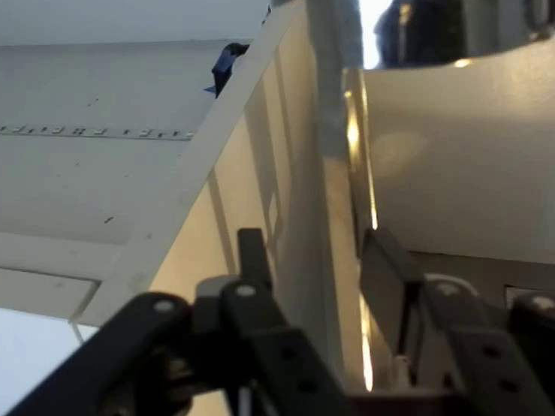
- estimated depth of the surface at x=95, y=240: 268 millimeters
- the surface at x=88, y=203 vs the surface at x=288, y=177 nearer camera: The surface at x=88, y=203
- dist the surface at x=90, y=176 to the surface at x=95, y=240: 58 millimeters
- the surface at x=74, y=301 or the surface at x=372, y=279 farther away: The surface at x=74, y=301
- camera depth of the surface at x=194, y=171: 246 millimeters
- the surface at x=90, y=176 distance to camera: 311 millimeters
